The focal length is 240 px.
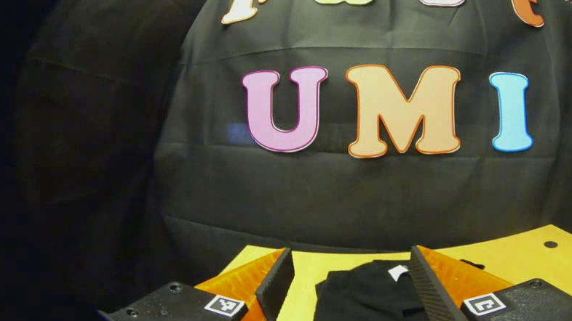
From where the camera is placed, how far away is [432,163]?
0.56 m

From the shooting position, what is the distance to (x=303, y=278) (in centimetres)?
49.7

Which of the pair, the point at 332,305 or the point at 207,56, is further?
the point at 207,56

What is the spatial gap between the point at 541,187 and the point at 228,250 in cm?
116.9

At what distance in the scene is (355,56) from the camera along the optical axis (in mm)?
609

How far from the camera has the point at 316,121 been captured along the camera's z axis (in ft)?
2.23

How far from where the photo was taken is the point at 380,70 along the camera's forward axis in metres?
0.58

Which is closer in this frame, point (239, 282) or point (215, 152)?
point (239, 282)

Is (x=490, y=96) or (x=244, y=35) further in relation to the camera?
(x=244, y=35)

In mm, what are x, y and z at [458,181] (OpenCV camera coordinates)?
(496, 83, 535)

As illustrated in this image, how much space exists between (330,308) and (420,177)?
1.554 feet

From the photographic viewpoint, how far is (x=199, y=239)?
825 mm

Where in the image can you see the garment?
[362, 316]

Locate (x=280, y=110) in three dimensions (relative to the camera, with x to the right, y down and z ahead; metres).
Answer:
(-0.022, -0.179, 0.730)

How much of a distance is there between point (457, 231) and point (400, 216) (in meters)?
0.21

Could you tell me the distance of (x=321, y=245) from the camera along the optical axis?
70.4cm

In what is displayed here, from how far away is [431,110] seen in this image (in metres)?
0.54

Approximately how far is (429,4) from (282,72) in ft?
1.89
